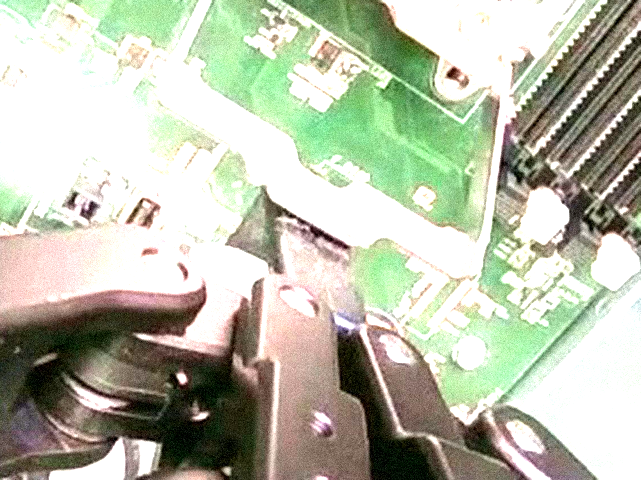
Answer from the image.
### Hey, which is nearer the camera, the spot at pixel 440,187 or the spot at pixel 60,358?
The spot at pixel 60,358

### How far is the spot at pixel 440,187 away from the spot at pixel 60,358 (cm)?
Roughly 12.0 cm

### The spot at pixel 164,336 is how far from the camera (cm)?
Roughly 11.2 cm

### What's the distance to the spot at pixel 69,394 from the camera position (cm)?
Roughly 11.0 cm

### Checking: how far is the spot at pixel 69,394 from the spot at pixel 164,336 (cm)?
Roughly 1.4 cm

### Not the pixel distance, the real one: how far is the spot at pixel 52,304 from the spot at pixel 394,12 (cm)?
Roughly 11.3 cm

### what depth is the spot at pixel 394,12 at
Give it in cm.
Roughly 18.6 cm

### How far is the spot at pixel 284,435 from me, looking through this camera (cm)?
Roughly 9.0 cm

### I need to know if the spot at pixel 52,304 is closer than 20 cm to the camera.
Yes

